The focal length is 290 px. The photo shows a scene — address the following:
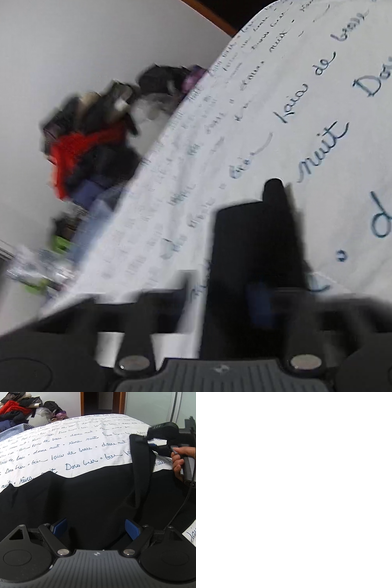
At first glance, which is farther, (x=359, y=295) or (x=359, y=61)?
(x=359, y=61)

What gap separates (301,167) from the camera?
18.0 centimetres

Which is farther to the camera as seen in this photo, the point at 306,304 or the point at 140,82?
the point at 140,82

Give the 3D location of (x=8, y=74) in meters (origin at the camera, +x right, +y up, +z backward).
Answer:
(-1.727, 1.114, -2.081)

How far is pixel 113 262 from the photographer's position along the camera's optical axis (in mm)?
506

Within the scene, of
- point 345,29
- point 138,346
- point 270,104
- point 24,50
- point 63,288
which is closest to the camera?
point 138,346

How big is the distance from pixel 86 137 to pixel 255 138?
186.0cm

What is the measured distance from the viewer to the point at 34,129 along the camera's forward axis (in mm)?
2374

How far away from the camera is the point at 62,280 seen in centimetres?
113.2

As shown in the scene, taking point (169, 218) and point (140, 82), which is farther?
point (140, 82)

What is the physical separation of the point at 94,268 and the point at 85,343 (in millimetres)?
642

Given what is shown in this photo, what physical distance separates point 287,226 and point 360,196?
4.3cm

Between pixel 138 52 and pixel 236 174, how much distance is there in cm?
220.3

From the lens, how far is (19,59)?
202.1cm

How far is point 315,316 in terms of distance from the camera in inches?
2.89

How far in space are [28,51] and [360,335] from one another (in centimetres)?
277.6

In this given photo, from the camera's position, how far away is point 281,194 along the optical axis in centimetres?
17.0

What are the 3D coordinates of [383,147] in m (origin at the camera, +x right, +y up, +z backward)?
(0.095, 0.026, -0.126)

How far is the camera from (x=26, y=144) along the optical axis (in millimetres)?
2456

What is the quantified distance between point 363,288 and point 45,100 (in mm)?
2718

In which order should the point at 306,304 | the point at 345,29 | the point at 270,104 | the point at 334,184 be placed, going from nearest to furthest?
the point at 306,304 < the point at 334,184 < the point at 345,29 < the point at 270,104

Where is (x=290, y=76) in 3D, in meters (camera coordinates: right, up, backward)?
(0.086, 0.112, -0.245)

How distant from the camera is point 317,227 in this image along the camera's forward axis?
0.146m
